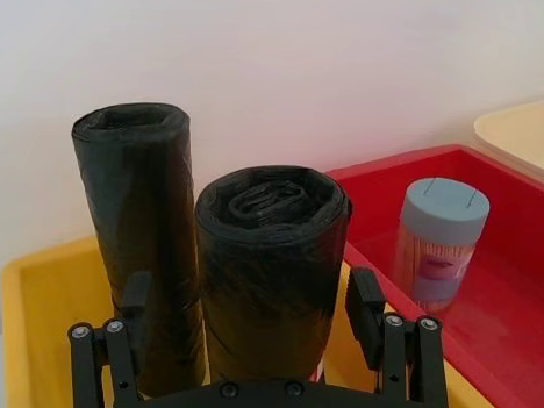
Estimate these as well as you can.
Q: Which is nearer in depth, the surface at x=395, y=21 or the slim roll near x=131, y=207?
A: slim roll near x=131, y=207
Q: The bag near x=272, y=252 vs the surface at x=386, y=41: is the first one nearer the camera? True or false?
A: True.
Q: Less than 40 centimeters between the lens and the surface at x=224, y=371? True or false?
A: True.
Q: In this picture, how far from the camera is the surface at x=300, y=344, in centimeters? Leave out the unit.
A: 15.1
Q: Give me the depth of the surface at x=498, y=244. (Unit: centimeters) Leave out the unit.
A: 37.5
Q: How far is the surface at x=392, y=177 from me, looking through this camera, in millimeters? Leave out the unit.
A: 372
